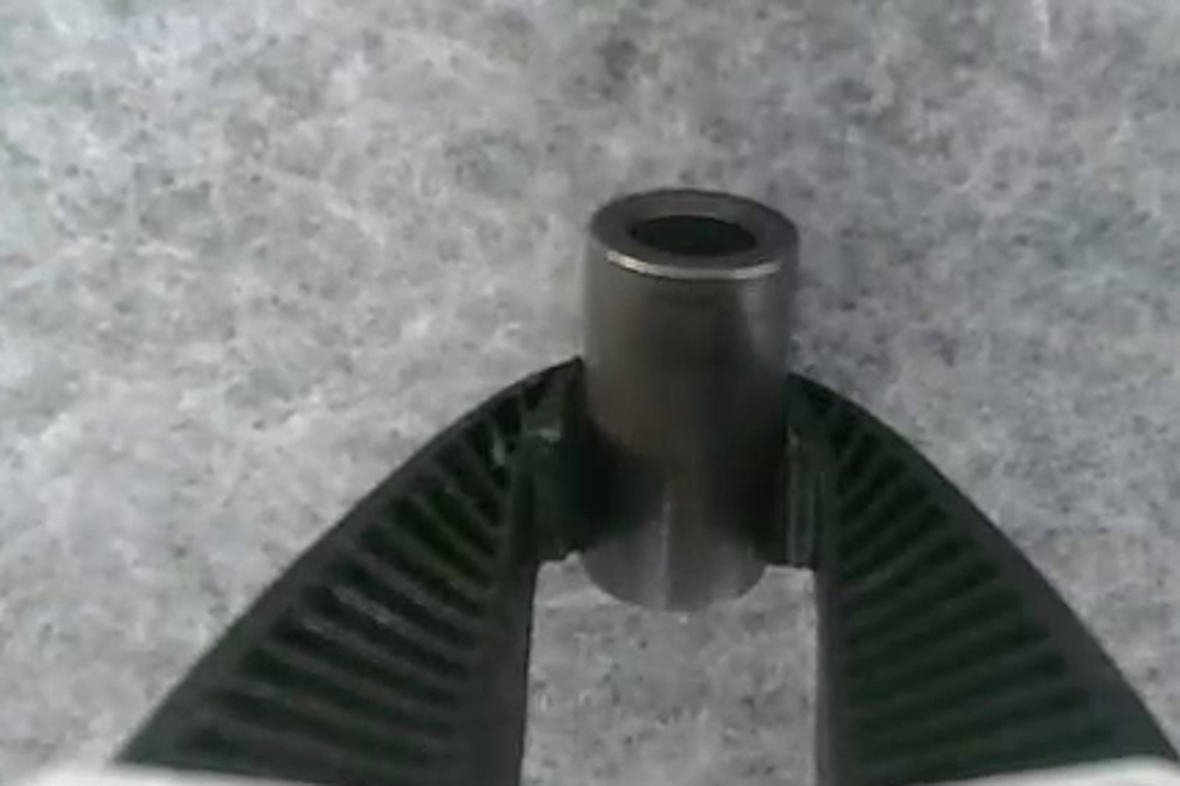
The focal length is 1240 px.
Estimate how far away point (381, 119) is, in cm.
12.1
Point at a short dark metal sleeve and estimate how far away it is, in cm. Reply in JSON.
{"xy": [690, 274], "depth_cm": 10.3}
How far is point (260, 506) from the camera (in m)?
0.13
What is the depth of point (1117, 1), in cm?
11.6
